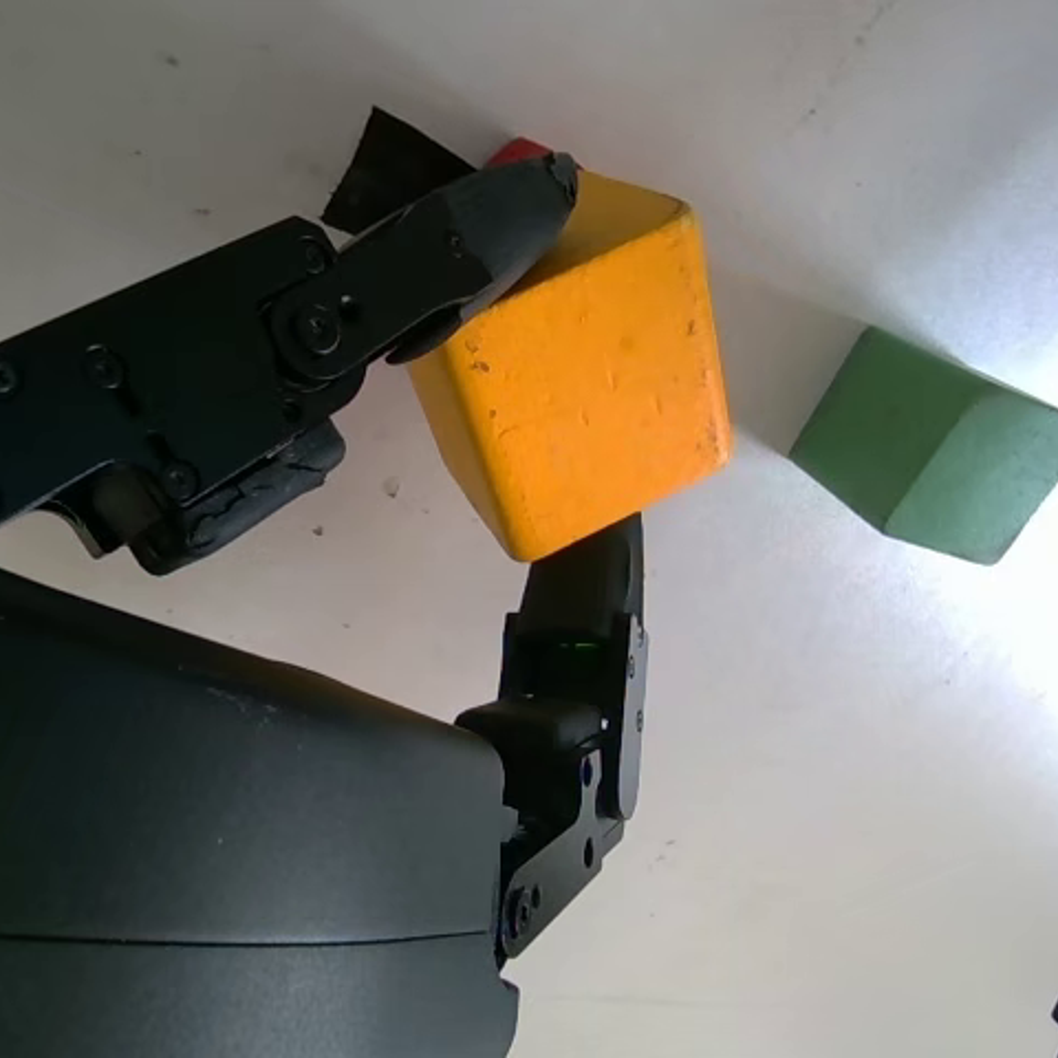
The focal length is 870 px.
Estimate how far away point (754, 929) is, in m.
0.40
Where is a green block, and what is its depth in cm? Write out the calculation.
Pixel: (933, 450)
Edge pixels: (899, 536), (973, 374)
Span in pixels = sqrt((973 - 899)^2 + (536 - 374)^2) = 178 px
Physical span: about 4.5 cm
Distance = focal length * physical span / span in pixels = 870 * 4.5 / 178 = 22.0 cm
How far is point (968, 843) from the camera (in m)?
0.40
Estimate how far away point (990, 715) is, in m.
0.36
